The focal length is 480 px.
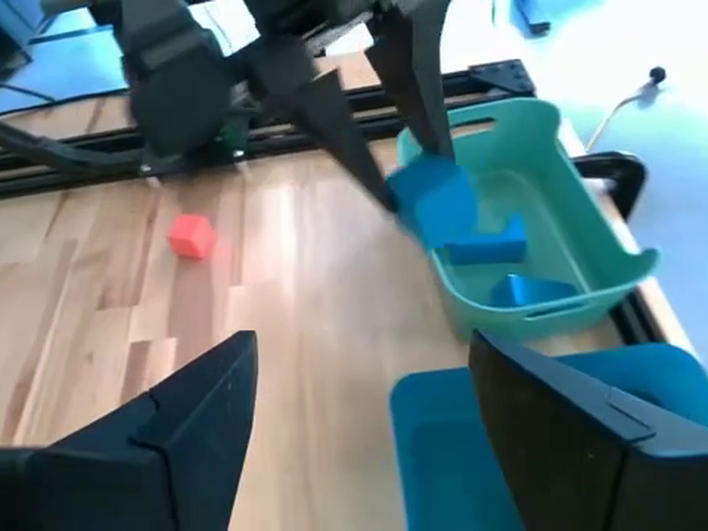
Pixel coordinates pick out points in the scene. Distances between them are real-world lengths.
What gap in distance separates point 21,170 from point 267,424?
0.463 metres

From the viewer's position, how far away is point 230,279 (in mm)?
449

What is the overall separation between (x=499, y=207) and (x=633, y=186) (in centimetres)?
11.7

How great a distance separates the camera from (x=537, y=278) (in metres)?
0.415

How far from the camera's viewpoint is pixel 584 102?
182.5 cm

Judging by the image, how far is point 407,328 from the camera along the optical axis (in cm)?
40.3

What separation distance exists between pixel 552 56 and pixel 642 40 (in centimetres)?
36.1

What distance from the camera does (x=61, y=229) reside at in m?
0.512

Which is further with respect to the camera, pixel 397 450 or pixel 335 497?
pixel 335 497

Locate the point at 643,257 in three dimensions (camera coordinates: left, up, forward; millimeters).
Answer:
(-199, 6, 341)

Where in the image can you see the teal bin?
(568,221)

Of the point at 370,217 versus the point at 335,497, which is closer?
the point at 335,497

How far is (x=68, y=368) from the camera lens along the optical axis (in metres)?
0.410

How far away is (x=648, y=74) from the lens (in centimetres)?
187.6

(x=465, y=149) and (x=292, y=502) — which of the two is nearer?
(x=292, y=502)

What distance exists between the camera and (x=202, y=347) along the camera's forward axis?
409 mm

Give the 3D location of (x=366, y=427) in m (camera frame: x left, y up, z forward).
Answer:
(-0.009, -0.121, 0.358)

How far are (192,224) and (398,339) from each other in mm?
226
